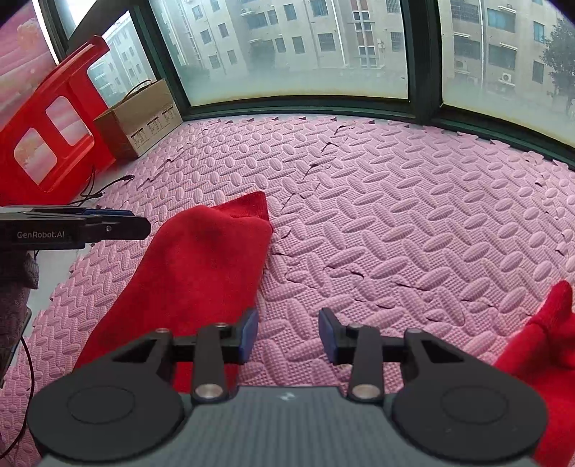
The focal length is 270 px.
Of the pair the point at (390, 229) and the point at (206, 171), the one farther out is the point at (206, 171).
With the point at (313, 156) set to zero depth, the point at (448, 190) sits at -90 mm.
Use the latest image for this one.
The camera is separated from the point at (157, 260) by 219 mm.
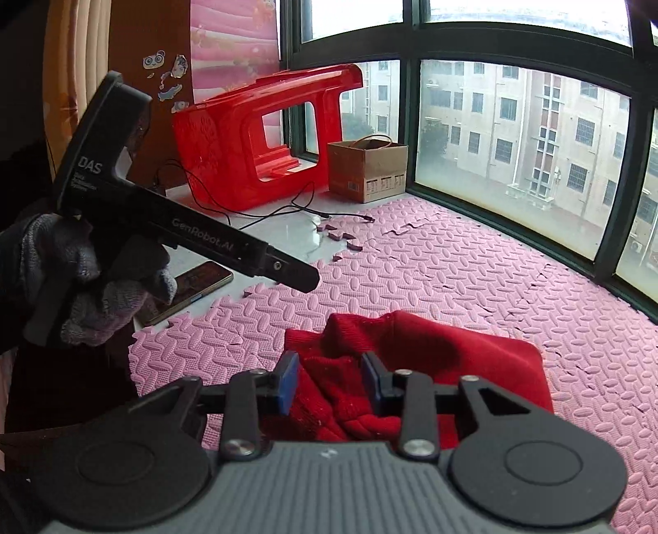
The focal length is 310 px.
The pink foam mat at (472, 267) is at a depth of 486 mm.
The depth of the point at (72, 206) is 137 mm.
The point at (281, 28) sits 950 mm from the camera.
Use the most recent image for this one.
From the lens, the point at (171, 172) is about 927 mm away.
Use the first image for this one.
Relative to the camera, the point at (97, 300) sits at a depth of 249 mm.
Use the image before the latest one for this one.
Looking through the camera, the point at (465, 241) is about 194 mm away.
